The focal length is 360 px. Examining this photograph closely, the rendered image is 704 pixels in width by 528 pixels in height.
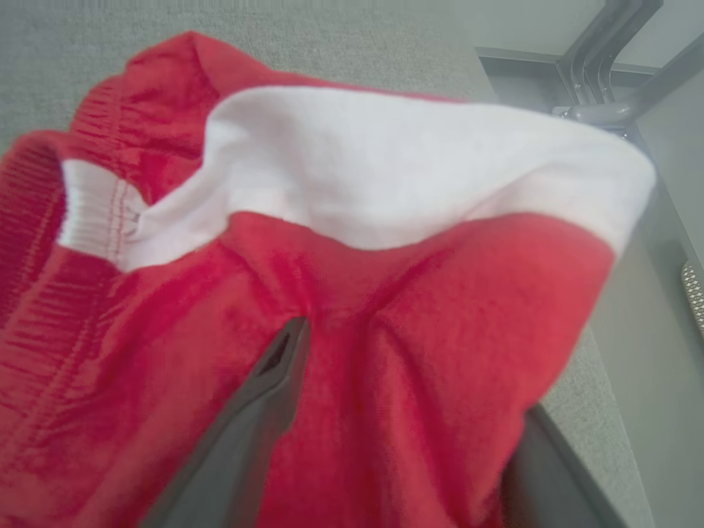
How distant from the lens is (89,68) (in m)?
0.131

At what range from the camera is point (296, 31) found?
16.4 centimetres

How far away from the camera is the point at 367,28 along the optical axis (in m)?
0.183

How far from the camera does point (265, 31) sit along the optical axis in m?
0.159

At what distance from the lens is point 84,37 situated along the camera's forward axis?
0.443 feet

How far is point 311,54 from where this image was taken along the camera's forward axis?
162 mm

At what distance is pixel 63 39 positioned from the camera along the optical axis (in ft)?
0.434

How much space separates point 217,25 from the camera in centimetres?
15.3

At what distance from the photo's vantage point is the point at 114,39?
5.42 inches

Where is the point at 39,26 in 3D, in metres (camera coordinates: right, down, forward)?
(-0.114, -0.086, 0.132)
